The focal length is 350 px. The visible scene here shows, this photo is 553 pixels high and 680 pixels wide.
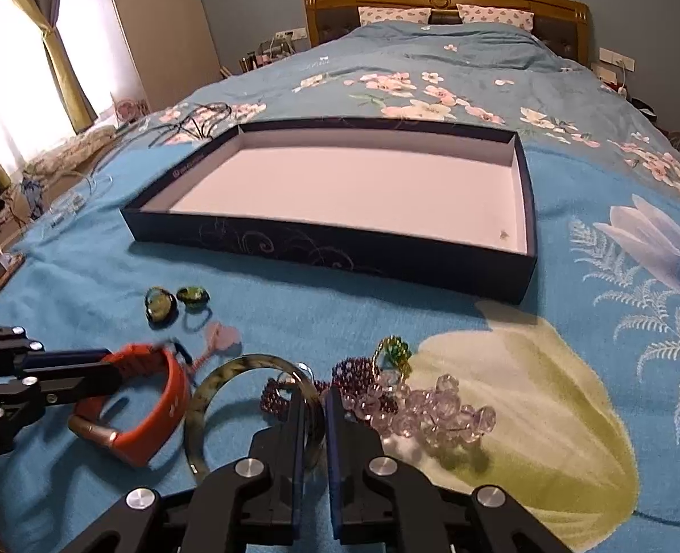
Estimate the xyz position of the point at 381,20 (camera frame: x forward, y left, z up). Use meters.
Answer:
(1.647, -0.275, 1.518)

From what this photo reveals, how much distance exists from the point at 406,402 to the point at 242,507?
0.288 ft

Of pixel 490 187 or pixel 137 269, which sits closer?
pixel 137 269

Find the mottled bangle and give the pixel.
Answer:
[219, 382]

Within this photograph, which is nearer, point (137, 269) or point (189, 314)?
point (189, 314)

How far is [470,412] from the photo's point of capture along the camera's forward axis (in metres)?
0.125

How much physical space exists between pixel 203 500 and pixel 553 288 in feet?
0.629

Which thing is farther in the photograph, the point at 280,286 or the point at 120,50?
the point at 120,50

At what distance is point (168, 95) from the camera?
213.8 centimetres

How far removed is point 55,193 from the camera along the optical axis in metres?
1.536

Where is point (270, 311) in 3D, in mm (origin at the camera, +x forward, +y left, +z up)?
(184, 37, -19)

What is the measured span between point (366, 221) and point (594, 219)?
17.8 centimetres

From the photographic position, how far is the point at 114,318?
0.639 ft

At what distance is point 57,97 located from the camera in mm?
1610

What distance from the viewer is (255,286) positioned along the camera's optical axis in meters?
0.200

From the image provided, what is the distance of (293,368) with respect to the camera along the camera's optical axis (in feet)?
0.433

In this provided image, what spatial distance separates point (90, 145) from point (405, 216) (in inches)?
91.12

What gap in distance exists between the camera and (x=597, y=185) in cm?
24.3
